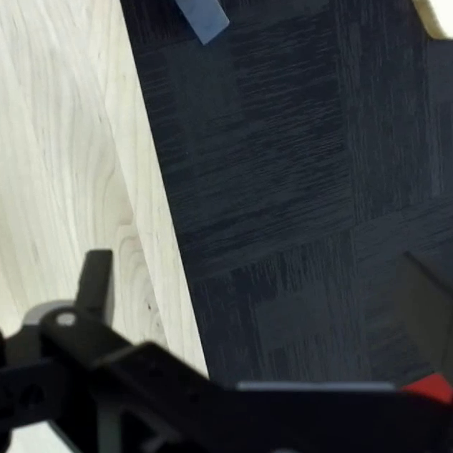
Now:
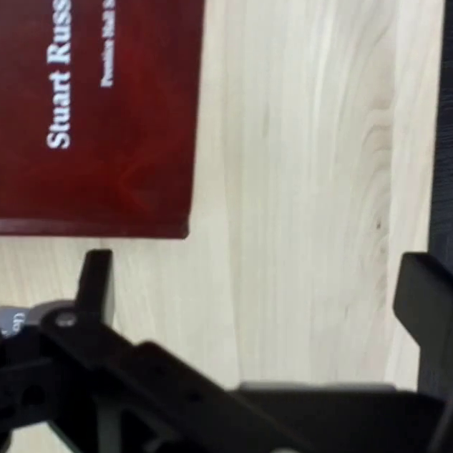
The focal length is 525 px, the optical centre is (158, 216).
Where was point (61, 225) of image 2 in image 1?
out of view
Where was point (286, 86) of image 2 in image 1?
[44, 224]
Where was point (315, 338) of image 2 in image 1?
hidden
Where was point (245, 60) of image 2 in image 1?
[6, 212]
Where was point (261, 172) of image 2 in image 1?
[42, 287]
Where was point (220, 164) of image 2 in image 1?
[6, 289]
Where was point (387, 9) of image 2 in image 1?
[109, 156]
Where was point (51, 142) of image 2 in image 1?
out of view
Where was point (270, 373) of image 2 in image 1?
hidden
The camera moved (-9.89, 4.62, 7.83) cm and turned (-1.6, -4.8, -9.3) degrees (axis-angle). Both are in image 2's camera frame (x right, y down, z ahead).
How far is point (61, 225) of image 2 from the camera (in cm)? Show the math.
In image 1: out of view, so can't triangulate
Depth: about 20.2 cm
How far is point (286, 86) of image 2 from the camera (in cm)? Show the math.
In image 1: (44, 224)
Lens distortion: small
Without the rotation = (44, 224) rotated by (1.6, 4.8, 9.3) degrees = (90, 195)
Shift in x = 90 - 286 = -196 px
Pixels from centre = 90 - 158 = -68 px
Depth = (focal length * move right - pixels from centre * move ahead) / shift = (525 * (-9.89) - (-68) * 7.83) / (-196) = (-5192.25 - (-532.44)) / (-196) = -4659.81 / (-196) = 23.8 cm
